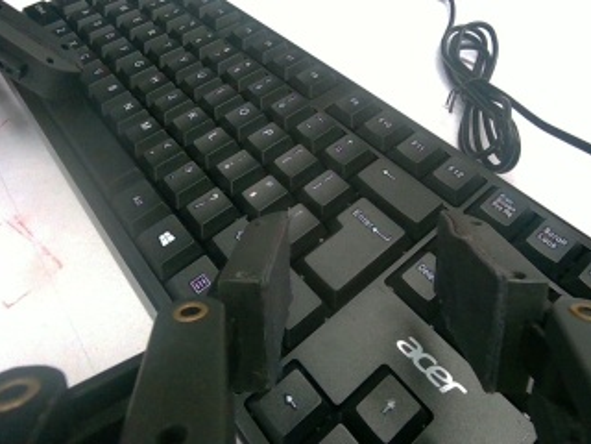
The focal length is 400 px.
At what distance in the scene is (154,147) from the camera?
175mm

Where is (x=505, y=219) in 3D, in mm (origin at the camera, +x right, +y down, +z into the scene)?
(73, -1, 134)

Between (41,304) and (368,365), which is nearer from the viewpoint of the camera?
(368,365)

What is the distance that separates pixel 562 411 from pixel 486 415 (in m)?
0.052

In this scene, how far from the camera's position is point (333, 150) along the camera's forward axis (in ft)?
0.528

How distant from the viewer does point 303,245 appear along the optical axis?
14.1 centimetres

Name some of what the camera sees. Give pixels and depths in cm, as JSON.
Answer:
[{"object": "Enter key", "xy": [366, 237], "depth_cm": 13.7}, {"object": "arrow keys", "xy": [388, 407], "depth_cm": 10.7}]

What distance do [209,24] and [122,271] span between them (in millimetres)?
152

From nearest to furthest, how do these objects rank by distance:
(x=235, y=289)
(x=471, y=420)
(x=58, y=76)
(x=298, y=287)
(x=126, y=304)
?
(x=235, y=289) → (x=471, y=420) → (x=298, y=287) → (x=126, y=304) → (x=58, y=76)

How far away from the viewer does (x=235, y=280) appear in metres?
0.074

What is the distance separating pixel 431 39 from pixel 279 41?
10.0 centimetres

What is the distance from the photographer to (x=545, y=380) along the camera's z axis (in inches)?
2.55

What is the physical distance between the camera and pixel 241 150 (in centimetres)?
17.6

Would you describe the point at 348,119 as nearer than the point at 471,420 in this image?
No

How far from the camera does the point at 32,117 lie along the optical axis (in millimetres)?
229

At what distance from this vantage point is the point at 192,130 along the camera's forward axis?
179 mm

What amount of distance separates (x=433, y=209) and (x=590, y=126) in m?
0.120

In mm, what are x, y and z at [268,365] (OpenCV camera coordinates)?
(-5, 27, 76)
